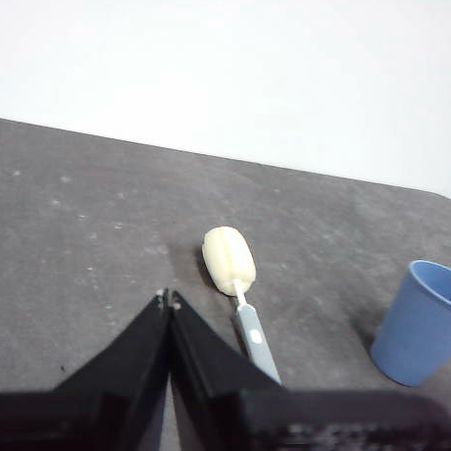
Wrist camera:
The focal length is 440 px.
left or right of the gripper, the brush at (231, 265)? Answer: right
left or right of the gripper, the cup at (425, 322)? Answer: right
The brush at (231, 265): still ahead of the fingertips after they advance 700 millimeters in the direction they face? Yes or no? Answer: No.
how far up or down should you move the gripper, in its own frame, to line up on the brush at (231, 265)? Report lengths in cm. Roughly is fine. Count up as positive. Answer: -15
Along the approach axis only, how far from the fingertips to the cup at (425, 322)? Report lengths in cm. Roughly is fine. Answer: 24
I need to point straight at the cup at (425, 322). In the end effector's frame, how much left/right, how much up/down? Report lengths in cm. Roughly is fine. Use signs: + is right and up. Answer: [24, -17]
